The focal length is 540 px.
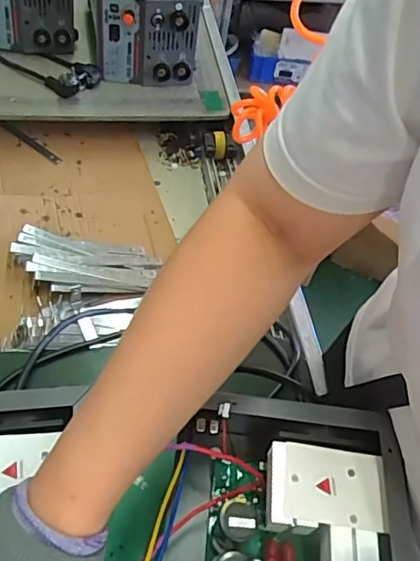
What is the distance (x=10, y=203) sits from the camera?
31.38 inches

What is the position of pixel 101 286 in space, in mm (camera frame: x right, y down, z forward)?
(-147, 8, 730)

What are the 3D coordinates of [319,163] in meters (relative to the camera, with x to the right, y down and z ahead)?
(0.057, -0.062, 0.284)

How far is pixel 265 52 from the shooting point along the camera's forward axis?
154.8cm

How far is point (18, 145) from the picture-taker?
35.00 inches

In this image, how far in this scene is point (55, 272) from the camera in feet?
2.333

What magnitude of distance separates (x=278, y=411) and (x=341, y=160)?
21.8 centimetres

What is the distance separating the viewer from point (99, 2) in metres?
0.838

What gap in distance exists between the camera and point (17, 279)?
0.739 m

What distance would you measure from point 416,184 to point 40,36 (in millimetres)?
847

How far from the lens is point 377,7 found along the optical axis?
0.776ft

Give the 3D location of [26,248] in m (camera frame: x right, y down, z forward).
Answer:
(-0.250, -0.044, 0.724)

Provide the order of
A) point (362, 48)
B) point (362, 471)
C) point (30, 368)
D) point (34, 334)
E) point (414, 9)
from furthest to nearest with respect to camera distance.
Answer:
point (34, 334) > point (30, 368) > point (362, 471) > point (362, 48) > point (414, 9)

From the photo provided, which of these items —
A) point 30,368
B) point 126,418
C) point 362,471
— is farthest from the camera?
point 30,368

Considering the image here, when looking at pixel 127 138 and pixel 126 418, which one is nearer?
pixel 126 418

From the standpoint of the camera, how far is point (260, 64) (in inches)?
59.06

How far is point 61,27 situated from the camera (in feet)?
2.967

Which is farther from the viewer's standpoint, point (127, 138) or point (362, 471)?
point (127, 138)

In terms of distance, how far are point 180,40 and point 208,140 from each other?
0.560 feet

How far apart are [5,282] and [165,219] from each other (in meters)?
0.255

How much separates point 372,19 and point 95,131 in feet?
2.433

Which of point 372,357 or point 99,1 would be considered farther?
point 99,1

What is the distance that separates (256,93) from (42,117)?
0.387 m
